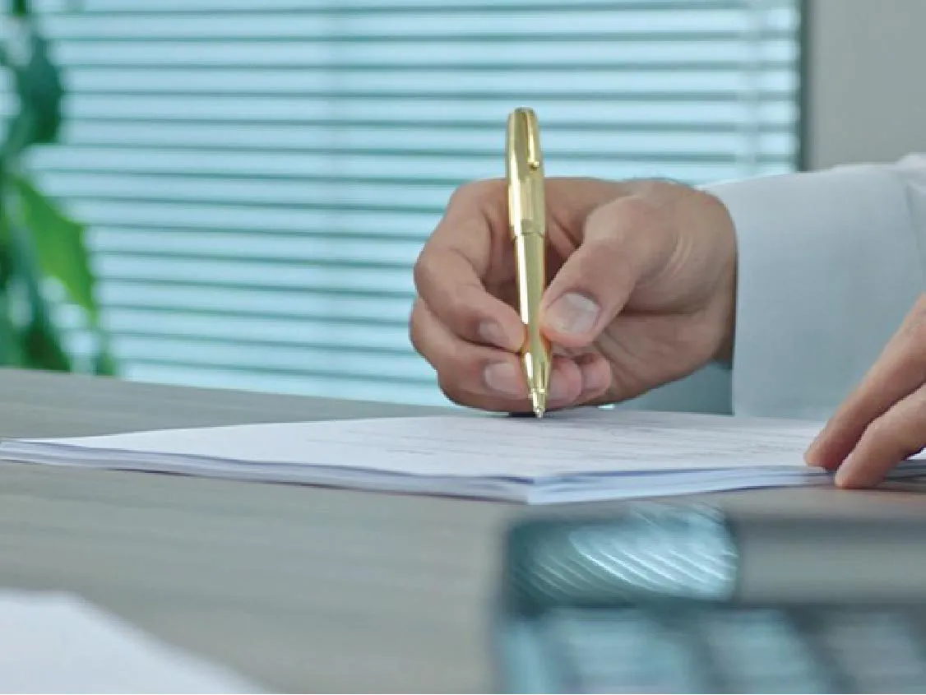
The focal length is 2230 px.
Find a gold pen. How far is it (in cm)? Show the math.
Position in the image: (528, 245)
Endpoints: (520, 108), (539, 417)
Span in the image = sqrt((539 - 520)**2 + (417 - 108)**2) = 310 px
Physical span ~ 13.2 cm
Depth = focal length * physical span / span in the image = 2230 * 13.2 / 310 = 95.0 cm
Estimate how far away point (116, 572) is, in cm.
65.6
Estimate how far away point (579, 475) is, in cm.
74.1
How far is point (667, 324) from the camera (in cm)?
105.0
